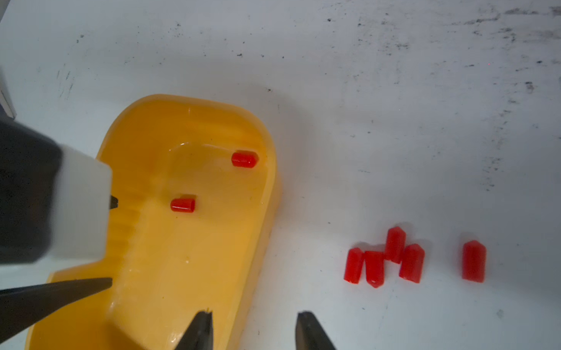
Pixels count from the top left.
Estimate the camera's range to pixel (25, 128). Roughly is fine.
6cm
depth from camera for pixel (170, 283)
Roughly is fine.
23cm
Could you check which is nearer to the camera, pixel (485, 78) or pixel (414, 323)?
pixel (414, 323)
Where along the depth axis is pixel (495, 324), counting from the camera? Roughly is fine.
18cm
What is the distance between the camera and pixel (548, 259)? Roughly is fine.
18cm
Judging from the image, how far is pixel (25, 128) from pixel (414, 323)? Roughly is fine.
23cm
